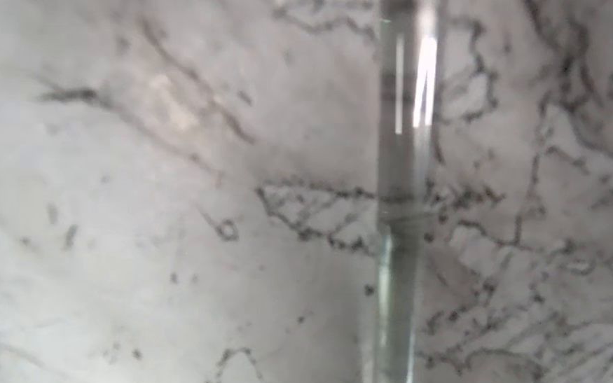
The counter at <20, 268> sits 7.7 centimetres from the camera.
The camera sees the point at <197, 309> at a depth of 7.6 centimetres.
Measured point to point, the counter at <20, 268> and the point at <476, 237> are 6.7 centimetres apart.
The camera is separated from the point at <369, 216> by 6.6 centimetres.
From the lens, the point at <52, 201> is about 7.1 centimetres away.
